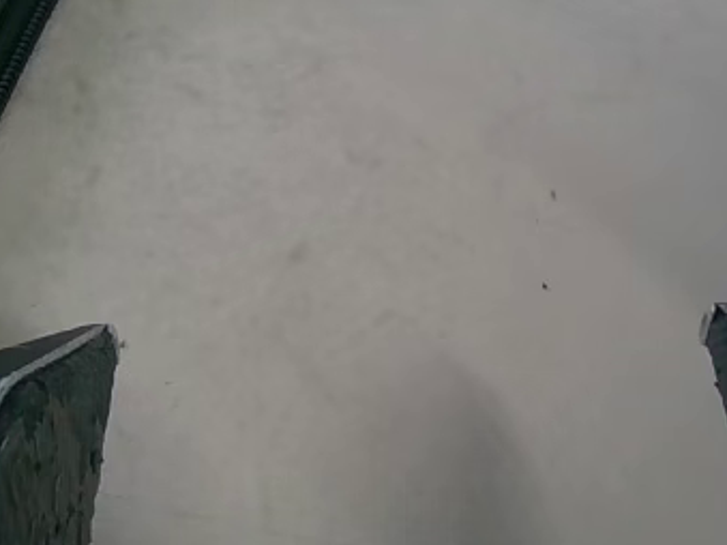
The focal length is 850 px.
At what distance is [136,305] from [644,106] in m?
0.126

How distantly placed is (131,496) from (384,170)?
7.8 cm

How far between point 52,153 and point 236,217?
0.032 meters

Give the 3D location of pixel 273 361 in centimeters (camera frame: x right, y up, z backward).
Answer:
(-1.4, -1.4, -13.2)

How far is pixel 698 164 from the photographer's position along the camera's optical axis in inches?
7.48

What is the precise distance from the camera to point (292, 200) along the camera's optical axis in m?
0.150

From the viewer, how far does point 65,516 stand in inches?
3.31

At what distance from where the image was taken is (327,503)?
12.2 centimetres

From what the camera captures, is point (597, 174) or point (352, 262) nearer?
point (352, 262)

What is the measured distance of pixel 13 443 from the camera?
0.223ft

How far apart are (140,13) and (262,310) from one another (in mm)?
67

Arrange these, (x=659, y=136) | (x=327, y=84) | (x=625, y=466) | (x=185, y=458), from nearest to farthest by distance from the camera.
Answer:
(x=185, y=458)
(x=625, y=466)
(x=327, y=84)
(x=659, y=136)

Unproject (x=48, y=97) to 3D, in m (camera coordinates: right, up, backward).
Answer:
(-0.054, 0.030, -0.144)

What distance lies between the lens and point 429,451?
132 mm

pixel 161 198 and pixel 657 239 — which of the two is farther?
pixel 657 239

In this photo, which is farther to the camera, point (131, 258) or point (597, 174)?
point (597, 174)

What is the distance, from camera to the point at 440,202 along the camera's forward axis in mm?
161

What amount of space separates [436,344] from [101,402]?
6.2cm

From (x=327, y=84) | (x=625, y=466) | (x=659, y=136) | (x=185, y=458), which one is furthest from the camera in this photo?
(x=659, y=136)

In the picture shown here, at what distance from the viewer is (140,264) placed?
13.3 centimetres

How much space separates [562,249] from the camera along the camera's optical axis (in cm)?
16.4

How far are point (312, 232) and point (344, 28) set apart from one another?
54mm

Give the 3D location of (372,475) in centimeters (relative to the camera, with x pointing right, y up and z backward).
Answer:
(0.1, -3.1, -12.7)
